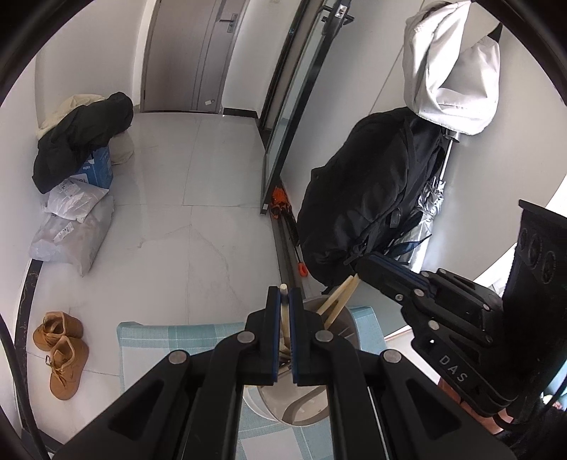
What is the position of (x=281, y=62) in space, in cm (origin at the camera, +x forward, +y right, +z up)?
(138.3, -0.8, 150.4)

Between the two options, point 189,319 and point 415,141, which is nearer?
point 415,141

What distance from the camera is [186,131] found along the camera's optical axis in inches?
59.10

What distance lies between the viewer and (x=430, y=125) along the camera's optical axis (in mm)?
301

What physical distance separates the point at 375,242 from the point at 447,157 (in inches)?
9.33

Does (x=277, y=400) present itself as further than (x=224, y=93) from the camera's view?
No

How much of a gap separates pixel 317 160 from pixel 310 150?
0.088m

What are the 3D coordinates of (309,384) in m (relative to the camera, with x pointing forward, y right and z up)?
(0.066, 0.009, -0.052)

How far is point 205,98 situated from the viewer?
1754 millimetres

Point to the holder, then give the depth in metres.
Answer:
(340,318), 0.193 metres

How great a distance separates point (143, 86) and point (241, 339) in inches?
96.25

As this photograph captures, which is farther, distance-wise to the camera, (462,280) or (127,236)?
(127,236)

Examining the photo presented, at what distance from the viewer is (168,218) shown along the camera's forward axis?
36.12 inches

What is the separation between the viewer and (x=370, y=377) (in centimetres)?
6.3

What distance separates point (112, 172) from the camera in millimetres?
985

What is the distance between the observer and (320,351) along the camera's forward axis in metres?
0.073

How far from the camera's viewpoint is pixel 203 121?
169.6cm

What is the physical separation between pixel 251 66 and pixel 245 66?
2.29 inches
